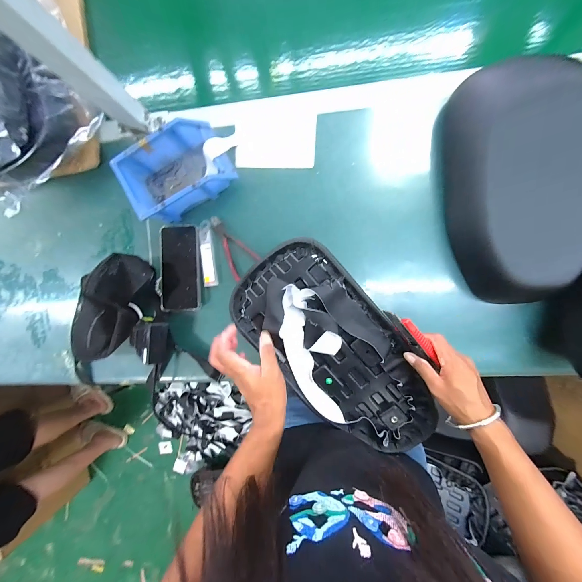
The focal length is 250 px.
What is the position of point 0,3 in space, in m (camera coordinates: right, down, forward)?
(-0.313, -0.309, 0.268)

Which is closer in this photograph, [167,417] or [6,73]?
[6,73]

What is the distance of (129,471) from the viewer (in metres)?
1.48

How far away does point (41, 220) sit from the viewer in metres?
0.54

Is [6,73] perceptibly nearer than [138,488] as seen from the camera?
Yes

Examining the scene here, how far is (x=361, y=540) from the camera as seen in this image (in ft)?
0.54

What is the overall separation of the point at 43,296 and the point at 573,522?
0.92 m

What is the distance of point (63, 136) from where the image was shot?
440mm

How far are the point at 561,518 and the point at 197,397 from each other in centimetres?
95.0

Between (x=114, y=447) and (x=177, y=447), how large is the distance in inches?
14.12

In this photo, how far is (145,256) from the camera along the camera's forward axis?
1.707 feet

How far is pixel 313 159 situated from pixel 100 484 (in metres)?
2.10

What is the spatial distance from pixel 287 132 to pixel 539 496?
624 millimetres

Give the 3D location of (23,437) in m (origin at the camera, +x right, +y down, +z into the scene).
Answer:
(-1.038, 0.567, 0.966)

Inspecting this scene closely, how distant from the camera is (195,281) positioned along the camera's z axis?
48.8 cm

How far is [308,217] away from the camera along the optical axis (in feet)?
1.65

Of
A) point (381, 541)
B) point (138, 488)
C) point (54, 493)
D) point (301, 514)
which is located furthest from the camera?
point (138, 488)

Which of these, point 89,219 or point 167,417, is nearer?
point 89,219

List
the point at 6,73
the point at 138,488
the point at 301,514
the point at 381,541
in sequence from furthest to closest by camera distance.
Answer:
the point at 138,488 > the point at 6,73 > the point at 301,514 > the point at 381,541

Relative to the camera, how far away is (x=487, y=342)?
0.45 meters

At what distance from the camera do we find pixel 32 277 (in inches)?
22.07

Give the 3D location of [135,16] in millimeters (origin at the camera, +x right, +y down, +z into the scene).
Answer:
(-402, -709, 644)

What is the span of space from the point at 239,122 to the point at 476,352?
61.8cm
